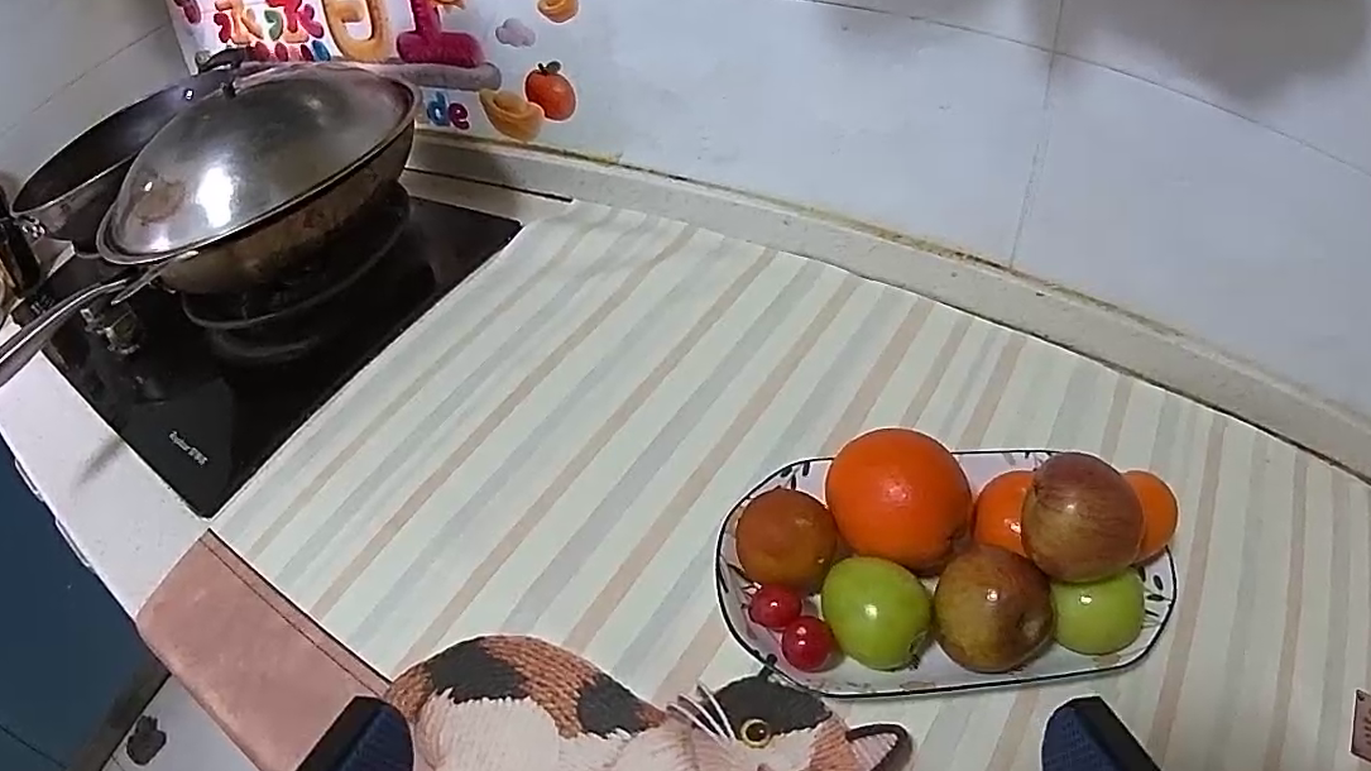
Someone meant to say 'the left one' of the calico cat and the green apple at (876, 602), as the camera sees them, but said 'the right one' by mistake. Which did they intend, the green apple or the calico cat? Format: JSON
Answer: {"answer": "the calico cat"}
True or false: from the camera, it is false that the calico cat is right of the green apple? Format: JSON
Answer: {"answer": "true"}
